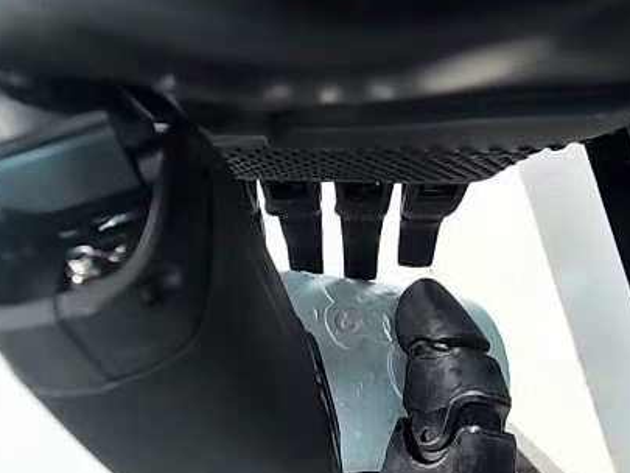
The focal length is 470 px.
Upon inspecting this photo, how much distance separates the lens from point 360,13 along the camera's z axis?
0.046m

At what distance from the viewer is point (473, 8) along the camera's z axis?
0.046 meters

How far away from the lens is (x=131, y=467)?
6.5cm

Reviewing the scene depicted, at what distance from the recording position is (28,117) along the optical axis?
4.8 centimetres

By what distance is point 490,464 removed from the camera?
0.098 m

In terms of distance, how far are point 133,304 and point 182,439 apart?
26 mm

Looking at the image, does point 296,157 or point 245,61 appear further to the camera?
point 296,157

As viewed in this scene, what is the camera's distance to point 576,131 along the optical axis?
59mm

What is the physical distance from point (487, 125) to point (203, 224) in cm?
3.7

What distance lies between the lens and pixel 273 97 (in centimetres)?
5.3

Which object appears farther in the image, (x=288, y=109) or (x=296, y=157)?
(x=296, y=157)

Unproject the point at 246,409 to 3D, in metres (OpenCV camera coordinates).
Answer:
(-0.010, 0.027, 0.071)

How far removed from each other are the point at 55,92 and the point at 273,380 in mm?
50

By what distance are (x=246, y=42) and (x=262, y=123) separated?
0.43 inches

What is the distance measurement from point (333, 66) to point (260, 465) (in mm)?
70

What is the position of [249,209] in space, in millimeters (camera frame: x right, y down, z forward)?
(-10, -4, 71)

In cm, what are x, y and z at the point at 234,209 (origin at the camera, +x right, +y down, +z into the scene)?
(-1.1, -0.4, 6.3)

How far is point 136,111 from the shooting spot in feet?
0.165

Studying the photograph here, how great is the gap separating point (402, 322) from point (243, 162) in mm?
70

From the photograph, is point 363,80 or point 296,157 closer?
point 363,80

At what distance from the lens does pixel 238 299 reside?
0.205ft
